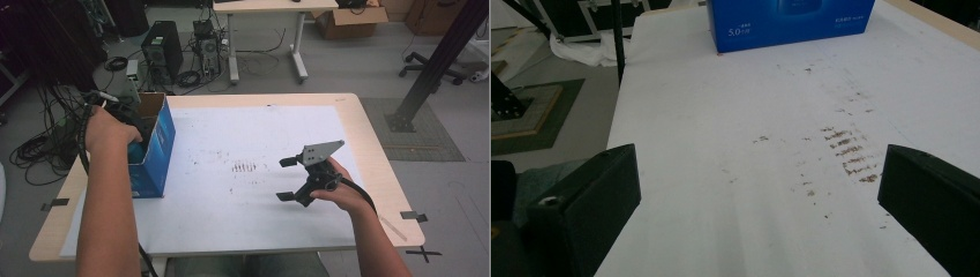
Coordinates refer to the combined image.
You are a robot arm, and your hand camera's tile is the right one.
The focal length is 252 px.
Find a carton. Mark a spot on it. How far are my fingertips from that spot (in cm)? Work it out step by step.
Where the fingertips would meet: pixel (755, 153), depth ≈ 11.2 cm
Carton: pixel (790, 20), depth ≈ 37.1 cm
Forward = object depth - fingertip depth = 37.1 - 11.2 = 25.9 cm
Right of the fingertips ≈ 7.3 cm
Down from the fingertips ≈ -18.2 cm
Distance = √(forward² + right² + down²) = √(25.9² + 7.3² + (-18.2)²) = 32.5 cm
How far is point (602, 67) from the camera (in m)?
1.67
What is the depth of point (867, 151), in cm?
23.9
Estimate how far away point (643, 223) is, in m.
0.20
